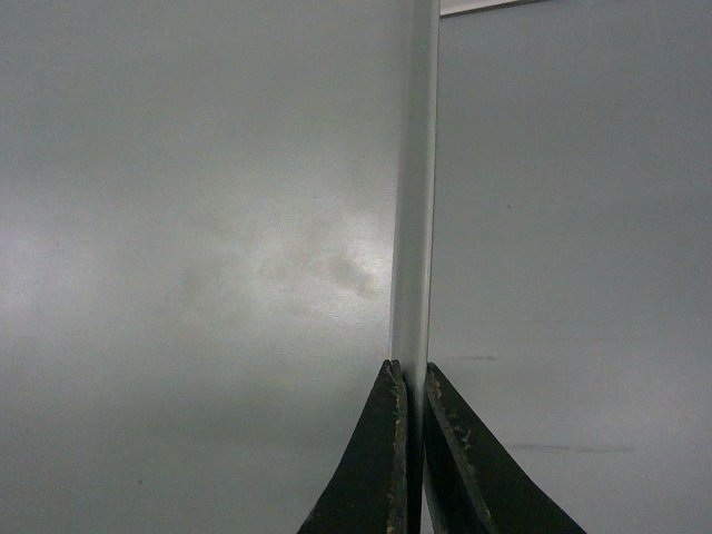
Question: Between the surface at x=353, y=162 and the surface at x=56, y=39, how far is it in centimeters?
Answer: 12.8 centimeters

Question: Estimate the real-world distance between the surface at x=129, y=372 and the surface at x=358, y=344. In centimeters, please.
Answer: 6.0 centimeters

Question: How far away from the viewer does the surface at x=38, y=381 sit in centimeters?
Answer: 12.7 centimeters

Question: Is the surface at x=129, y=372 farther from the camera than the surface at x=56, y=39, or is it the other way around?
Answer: the surface at x=56, y=39

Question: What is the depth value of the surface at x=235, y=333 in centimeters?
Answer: 11.3 centimeters

